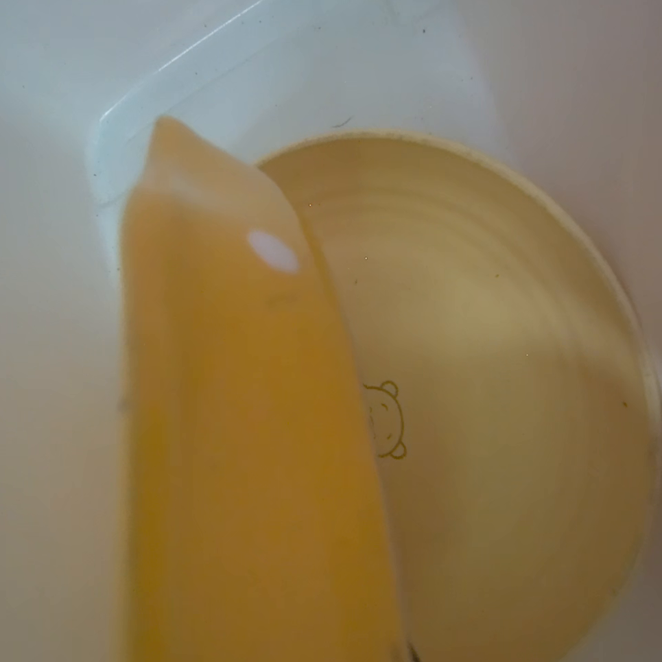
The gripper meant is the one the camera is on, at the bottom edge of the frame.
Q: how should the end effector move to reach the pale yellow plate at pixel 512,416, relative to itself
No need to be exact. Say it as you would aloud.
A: six centimetres to the right, one centimetre up, seven centimetres forward
